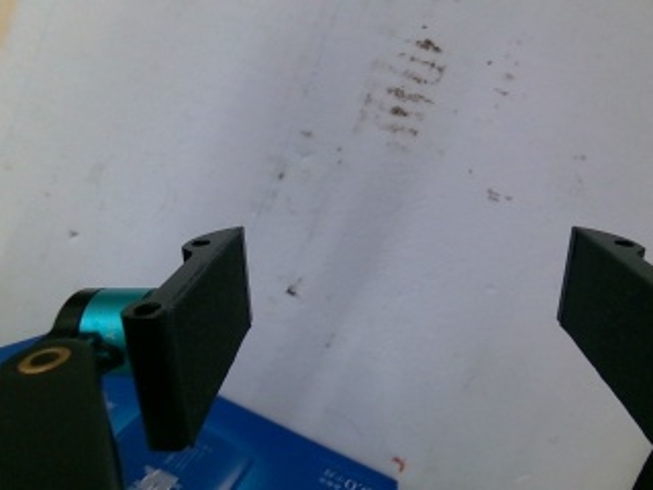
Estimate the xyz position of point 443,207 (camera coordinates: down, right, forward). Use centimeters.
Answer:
(-2.4, 7.6, 28.0)

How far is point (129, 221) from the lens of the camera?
1.021ft

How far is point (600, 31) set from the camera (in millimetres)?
260

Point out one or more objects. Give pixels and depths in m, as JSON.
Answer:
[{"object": "blue box", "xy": [272, 464], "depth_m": 0.258}]

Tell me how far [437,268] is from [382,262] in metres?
0.04

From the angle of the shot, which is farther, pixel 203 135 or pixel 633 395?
pixel 203 135

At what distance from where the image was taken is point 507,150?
27.2cm

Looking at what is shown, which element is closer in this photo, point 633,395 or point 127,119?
point 633,395

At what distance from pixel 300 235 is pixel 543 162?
6.41 inches

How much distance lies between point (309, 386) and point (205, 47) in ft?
0.77

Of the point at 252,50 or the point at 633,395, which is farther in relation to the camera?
the point at 252,50

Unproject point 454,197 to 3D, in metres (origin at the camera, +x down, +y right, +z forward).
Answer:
(-0.031, 0.082, 0.279)

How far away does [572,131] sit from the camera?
0.27 metres

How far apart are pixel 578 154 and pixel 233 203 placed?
225 millimetres

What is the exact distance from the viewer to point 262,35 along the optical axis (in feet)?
0.96

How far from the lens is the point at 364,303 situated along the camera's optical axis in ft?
0.95

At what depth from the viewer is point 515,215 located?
273 millimetres

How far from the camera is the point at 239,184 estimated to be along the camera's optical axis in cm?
29.9
